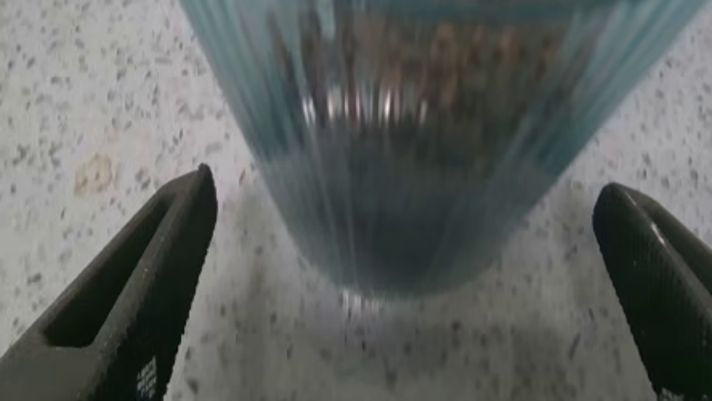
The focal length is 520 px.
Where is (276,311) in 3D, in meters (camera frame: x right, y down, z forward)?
(-0.022, 0.031, 0.142)

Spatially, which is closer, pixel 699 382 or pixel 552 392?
pixel 699 382

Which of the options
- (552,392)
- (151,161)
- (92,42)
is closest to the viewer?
(552,392)

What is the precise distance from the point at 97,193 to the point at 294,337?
7.8 centimetres

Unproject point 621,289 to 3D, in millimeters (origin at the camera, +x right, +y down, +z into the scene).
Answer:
(57, 19, 110)

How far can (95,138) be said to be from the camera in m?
0.171

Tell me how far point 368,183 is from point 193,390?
8.2 cm

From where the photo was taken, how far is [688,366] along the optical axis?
0.086 meters

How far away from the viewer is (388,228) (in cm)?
10.0

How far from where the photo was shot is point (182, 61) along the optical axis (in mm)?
186

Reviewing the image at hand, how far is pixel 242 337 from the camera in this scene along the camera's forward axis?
139 mm

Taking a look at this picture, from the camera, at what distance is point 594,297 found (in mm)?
143

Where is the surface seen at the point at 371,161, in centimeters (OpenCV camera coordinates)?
(0.2, -0.6, 7.9)

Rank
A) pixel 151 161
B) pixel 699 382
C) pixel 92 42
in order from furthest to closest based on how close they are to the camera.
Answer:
pixel 92 42, pixel 151 161, pixel 699 382

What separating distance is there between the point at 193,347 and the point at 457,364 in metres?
0.070

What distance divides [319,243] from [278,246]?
32 mm

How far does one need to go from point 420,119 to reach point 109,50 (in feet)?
0.529

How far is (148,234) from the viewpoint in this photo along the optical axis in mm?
100

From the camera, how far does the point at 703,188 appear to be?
16.0 cm

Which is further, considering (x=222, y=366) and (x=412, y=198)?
(x=222, y=366)

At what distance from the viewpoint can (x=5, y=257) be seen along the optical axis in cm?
15.1

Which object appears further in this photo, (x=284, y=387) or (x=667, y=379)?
(x=284, y=387)

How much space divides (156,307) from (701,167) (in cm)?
16.5
